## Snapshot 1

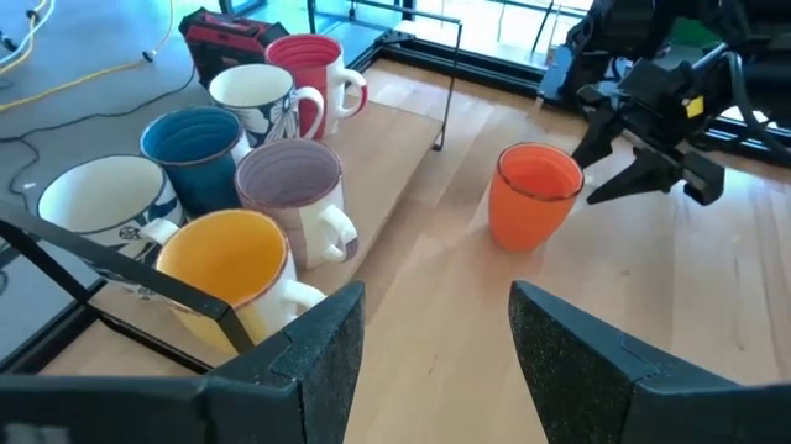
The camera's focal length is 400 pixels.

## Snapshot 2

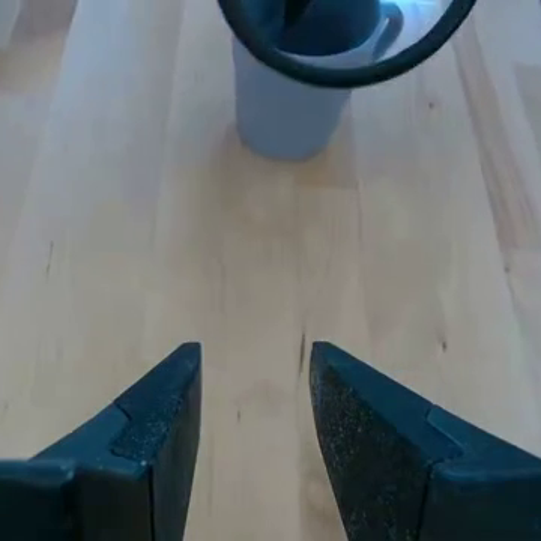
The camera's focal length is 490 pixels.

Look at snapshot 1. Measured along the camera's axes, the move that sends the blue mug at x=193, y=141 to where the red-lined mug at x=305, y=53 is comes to 84 millimeters right, 124 millimeters up and 96 millimeters forward.
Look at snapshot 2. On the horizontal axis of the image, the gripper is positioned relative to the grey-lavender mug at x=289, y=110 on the left.
